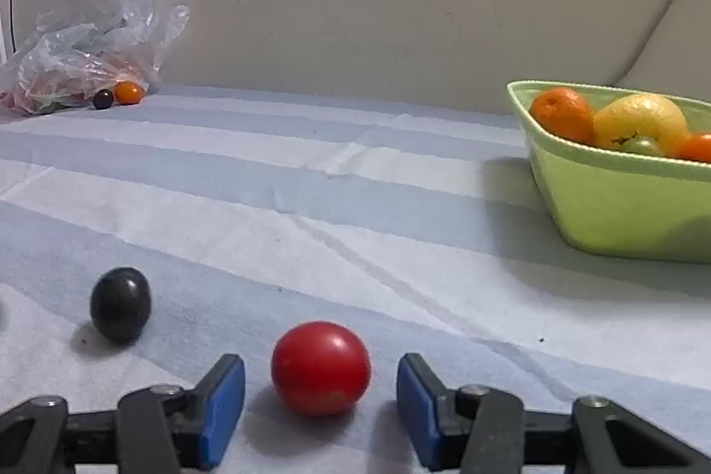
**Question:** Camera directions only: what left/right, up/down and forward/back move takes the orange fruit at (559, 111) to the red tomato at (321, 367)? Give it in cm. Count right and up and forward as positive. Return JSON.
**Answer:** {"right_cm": -12.0, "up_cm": -9.8, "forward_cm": -10.8}

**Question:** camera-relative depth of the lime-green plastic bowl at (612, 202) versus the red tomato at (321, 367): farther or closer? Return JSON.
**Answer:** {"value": "farther"}

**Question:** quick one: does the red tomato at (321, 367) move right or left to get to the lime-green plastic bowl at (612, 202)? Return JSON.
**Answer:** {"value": "right"}

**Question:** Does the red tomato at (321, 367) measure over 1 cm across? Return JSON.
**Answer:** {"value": true}

